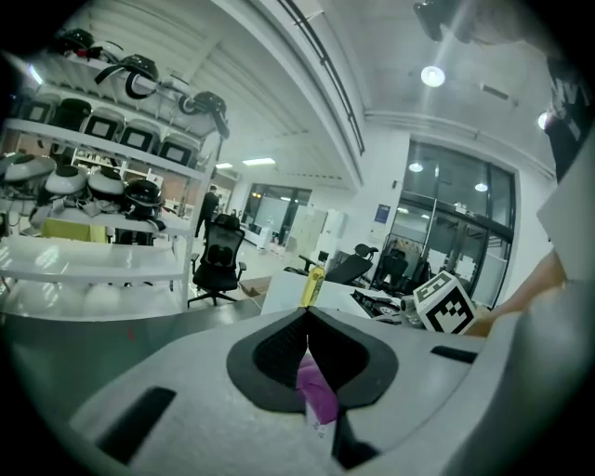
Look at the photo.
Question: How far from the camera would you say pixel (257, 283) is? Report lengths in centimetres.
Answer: It's roughly 233.8 cm from the lens.

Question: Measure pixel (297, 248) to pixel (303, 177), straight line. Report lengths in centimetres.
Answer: roughly 237.2 cm

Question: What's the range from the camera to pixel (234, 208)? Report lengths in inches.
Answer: Close to 215.9 in.

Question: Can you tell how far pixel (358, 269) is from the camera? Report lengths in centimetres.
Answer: Roughly 131.3 cm.

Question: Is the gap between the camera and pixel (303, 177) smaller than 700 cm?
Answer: Yes.

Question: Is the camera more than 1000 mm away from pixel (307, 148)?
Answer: Yes.

